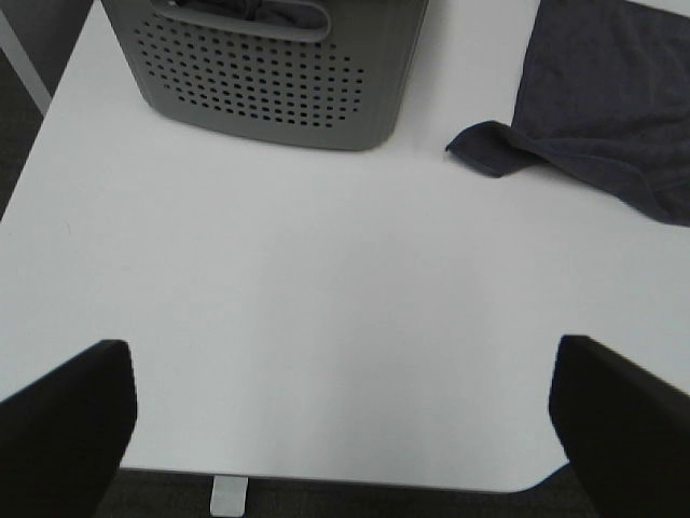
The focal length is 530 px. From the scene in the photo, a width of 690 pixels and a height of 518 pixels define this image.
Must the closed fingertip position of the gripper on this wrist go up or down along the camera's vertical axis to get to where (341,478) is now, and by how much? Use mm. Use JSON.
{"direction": "down", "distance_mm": 122}

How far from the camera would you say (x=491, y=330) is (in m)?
0.40

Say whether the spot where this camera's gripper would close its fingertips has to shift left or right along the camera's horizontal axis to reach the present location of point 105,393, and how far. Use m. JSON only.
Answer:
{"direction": "left", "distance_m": 0.047}

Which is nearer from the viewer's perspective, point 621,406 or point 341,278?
point 621,406

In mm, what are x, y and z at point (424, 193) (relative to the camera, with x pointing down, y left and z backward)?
(-36, -69, -454)

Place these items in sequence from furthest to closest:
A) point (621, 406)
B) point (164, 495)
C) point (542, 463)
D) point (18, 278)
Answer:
point (164, 495), point (18, 278), point (542, 463), point (621, 406)

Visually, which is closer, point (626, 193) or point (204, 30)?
point (204, 30)

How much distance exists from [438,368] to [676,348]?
0.593 ft

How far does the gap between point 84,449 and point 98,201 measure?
37.0cm

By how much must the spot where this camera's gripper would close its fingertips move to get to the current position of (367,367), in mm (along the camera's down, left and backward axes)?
(61, -17, -255)

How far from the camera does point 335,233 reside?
429 mm

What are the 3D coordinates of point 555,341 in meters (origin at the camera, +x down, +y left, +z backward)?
(0.078, -0.157, -0.394)

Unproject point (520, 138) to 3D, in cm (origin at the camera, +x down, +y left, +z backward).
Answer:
(-8.1, -14.8, -44.7)

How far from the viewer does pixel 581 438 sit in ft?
0.36

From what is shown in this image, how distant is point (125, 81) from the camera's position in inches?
19.52

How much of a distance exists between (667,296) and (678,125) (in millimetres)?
183

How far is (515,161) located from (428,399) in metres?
0.23

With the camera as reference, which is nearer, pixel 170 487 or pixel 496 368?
pixel 496 368

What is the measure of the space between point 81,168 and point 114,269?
0.335ft

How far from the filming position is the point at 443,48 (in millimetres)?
544

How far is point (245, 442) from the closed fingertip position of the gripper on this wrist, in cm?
25.6

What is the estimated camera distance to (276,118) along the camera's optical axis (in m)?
0.43

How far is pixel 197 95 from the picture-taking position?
0.43 m

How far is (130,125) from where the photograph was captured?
471 millimetres

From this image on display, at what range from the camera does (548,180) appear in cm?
46.8

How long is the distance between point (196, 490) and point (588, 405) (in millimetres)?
1058

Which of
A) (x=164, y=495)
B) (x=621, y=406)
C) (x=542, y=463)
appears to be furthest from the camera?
(x=164, y=495)
